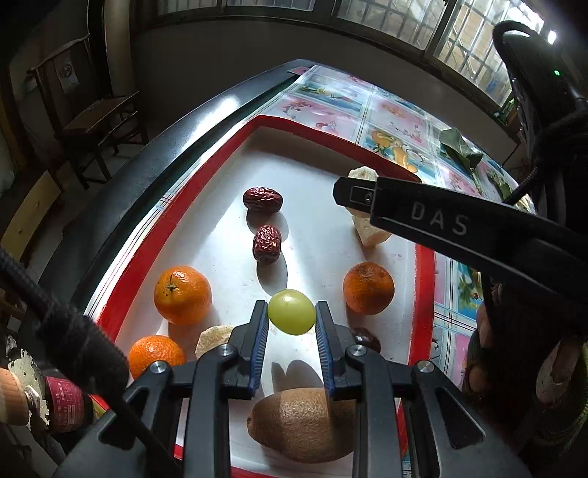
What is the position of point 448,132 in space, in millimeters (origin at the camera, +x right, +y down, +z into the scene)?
(366, -272, 383)

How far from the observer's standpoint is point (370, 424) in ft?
0.142

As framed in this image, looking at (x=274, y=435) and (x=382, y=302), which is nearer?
(x=274, y=435)

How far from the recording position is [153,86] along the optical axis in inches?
43.82

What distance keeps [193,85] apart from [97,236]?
153.4 cm

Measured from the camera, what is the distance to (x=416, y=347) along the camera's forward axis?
13.6 centimetres

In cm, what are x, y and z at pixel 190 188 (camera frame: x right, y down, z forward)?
(-7.9, -4.8, 16.1)

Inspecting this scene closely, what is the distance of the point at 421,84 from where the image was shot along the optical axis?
81.6cm

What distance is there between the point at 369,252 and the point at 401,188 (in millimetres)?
124

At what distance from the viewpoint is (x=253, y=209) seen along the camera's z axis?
0.178 m

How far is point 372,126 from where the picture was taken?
12.68 inches

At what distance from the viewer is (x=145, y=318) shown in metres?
0.126

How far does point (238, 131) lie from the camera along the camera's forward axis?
200 mm

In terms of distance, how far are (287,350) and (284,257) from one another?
6.8cm

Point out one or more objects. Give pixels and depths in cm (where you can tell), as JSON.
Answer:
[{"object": "green grape", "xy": [292, 311], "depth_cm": 11.2}, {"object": "wooden chair", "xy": [96, 124]}, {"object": "red-rimmed tray", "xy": [205, 191], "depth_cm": 17.9}, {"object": "brown kiwi", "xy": [302, 424], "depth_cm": 8.3}]

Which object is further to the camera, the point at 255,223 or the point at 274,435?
the point at 255,223

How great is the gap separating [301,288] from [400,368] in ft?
0.321

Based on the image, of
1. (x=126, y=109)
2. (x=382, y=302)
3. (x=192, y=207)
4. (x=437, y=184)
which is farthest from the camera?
(x=126, y=109)
